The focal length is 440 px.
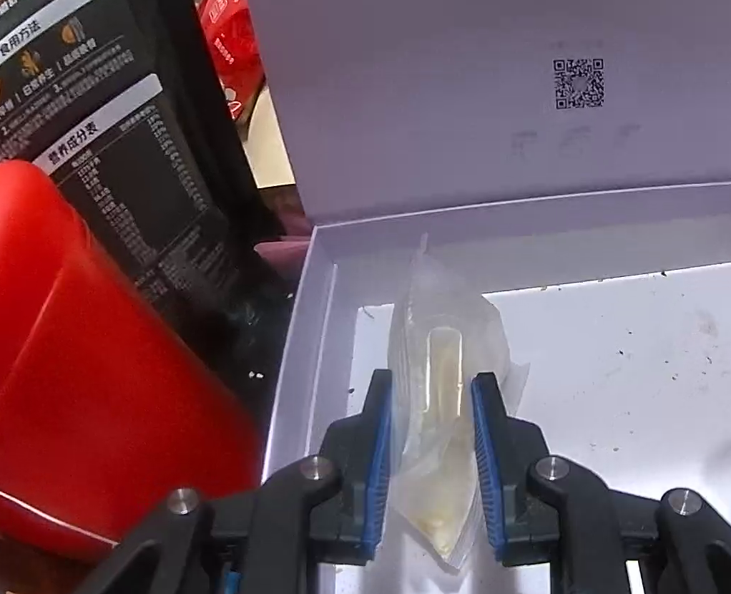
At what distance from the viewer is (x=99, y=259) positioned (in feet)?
0.354

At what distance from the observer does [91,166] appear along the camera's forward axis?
0.140 metres

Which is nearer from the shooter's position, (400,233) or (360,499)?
(360,499)

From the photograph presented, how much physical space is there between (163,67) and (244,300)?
0.123 meters

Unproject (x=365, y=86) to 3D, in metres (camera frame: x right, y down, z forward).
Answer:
(-0.002, -0.073, 0.141)

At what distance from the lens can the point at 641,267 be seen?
177 mm

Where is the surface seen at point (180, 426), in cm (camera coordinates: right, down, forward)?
(-5.8, 4.0, 12.4)

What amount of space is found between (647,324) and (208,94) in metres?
0.219

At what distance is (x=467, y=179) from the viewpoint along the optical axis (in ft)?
0.520

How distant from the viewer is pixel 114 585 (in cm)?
5.3

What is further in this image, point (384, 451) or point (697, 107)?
point (697, 107)

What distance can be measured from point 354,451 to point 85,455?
6.8 cm

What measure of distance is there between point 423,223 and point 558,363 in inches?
3.21

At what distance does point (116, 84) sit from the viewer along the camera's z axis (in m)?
0.133

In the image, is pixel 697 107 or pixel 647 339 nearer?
pixel 697 107

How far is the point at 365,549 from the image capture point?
6.8 centimetres

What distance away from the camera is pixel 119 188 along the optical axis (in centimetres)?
15.2

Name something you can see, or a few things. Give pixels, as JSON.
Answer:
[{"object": "black printed pouch", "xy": [51, 52]}, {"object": "red container", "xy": [24, 353]}]
